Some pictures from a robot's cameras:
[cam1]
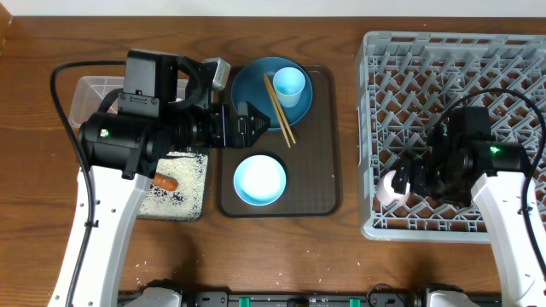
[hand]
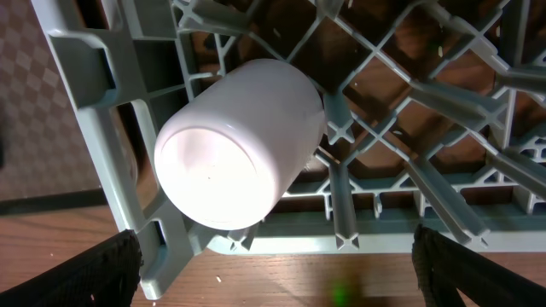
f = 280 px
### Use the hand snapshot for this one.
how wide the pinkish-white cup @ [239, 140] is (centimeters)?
5.4

